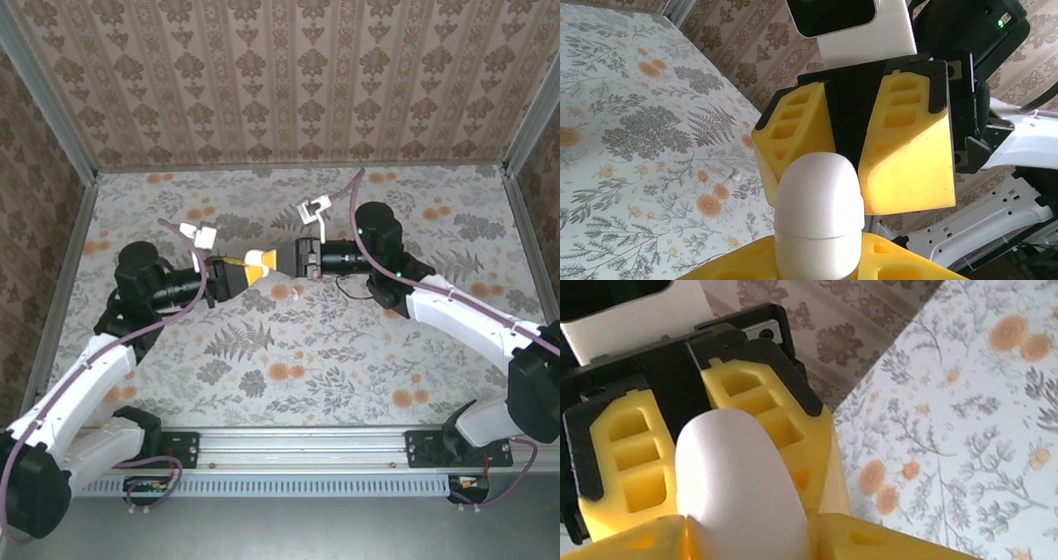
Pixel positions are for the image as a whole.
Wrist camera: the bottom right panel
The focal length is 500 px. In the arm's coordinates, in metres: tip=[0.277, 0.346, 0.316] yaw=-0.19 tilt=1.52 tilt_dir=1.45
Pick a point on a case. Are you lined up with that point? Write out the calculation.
Case: at (741, 502)
Where the gripper would land, going straight down: (753, 537)
Error right in the image ≈ 0.010 m (measured parallel to the ground, though from here the point appears left of the landing spot)
Error up in the image ≈ -0.003 m
Image right, in the arm's axes = (cos(yaw), sin(yaw)) = (cos(-0.19), sin(-0.19)) = (0.982, -0.189)
Image up, in the arm's axes = (-sin(yaw), cos(yaw)) = (0.189, 0.982)
Move = error right × image right + error up × image up = 0.010 × (0.982, -0.189) + (-0.003) × (0.189, 0.982) = (0.009, -0.005) m
New position = tip + move = (0.277, 0.346) + (0.009, -0.005) = (0.286, 0.341) m
Distance to move = √(0.009² + (-0.005)²) = 0.010 m
Lined up (within 0.02 m)? 0.010 < 0.02, so yes
